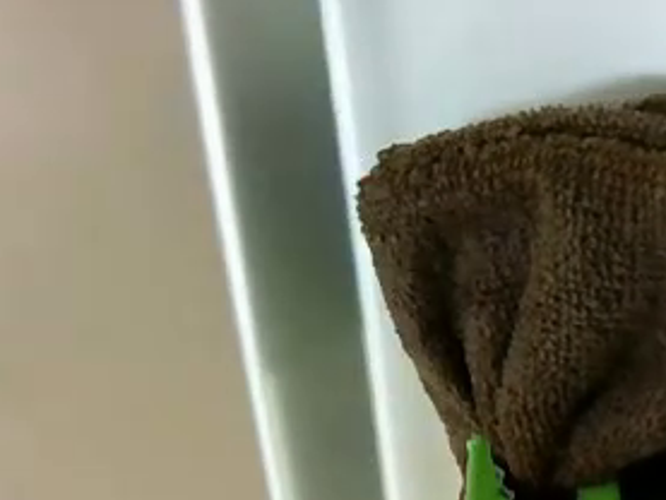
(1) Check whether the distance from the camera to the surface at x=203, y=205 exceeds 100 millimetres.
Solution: yes
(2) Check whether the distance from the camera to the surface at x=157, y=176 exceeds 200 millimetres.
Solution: yes
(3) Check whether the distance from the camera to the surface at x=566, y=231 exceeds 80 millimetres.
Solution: yes
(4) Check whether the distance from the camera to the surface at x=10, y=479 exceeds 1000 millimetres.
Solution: no
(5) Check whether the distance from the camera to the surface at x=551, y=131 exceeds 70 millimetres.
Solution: yes
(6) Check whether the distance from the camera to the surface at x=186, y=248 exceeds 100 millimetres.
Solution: yes
